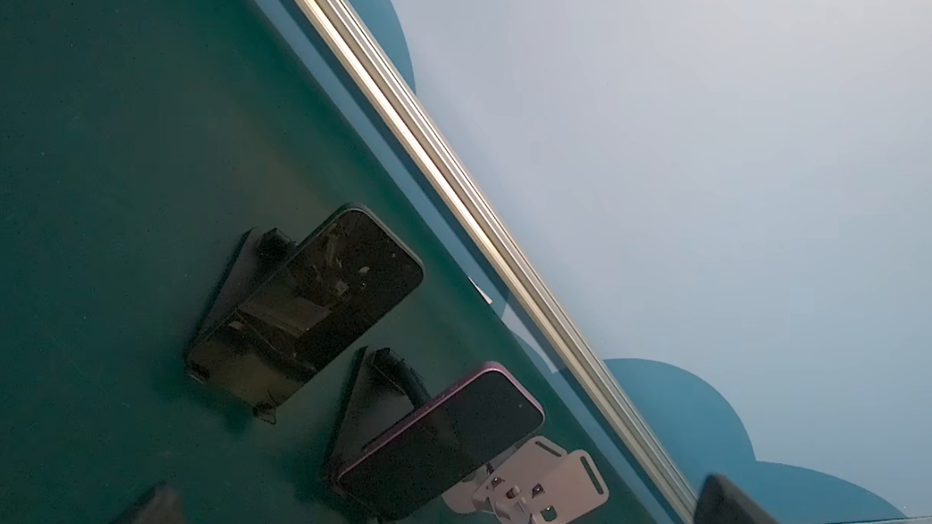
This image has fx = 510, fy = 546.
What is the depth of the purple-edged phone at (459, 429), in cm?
36.9
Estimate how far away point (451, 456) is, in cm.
36.0
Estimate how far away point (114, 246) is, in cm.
32.3
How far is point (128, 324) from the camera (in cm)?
31.2
